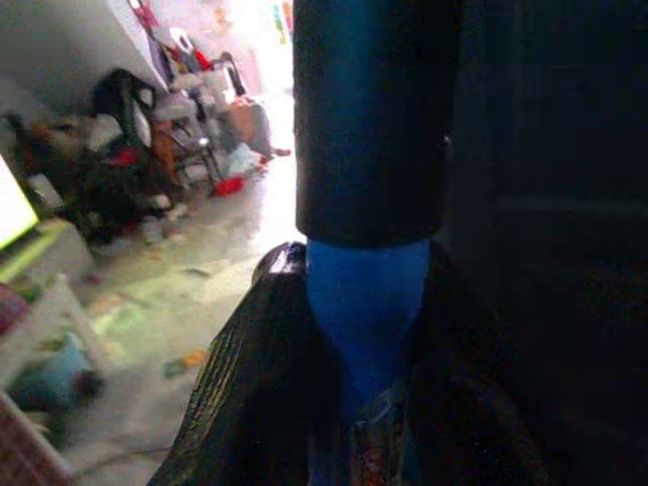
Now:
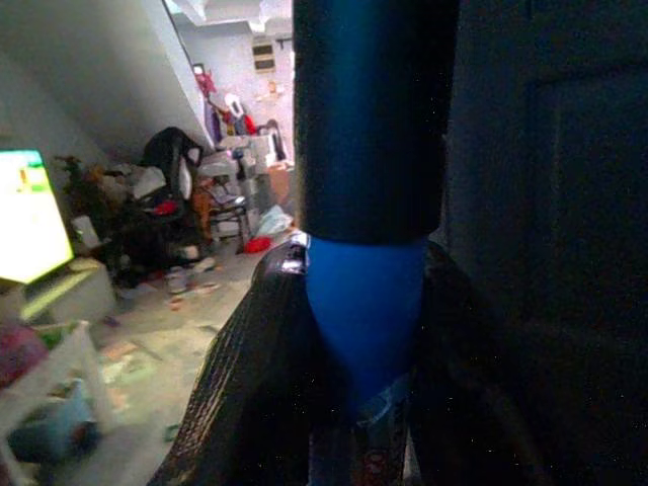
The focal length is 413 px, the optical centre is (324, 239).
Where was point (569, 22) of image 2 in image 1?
out of view
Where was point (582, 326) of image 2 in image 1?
[550, 198]
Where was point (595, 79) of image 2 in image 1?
out of view
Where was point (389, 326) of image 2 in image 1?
on the gripper
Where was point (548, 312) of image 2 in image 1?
[517, 189]
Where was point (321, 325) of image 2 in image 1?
on the gripper
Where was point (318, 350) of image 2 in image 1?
on the gripper
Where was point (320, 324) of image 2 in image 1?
on the gripper
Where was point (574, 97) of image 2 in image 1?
out of view
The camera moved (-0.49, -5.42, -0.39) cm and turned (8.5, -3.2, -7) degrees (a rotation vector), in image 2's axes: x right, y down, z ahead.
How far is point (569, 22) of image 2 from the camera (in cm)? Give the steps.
Same point in image 1: out of view, so can't triangulate
Depth by eye: about 49.7 cm
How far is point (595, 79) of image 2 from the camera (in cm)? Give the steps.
Same point in image 1: out of view, so can't triangulate
Depth by eye: about 49.6 cm
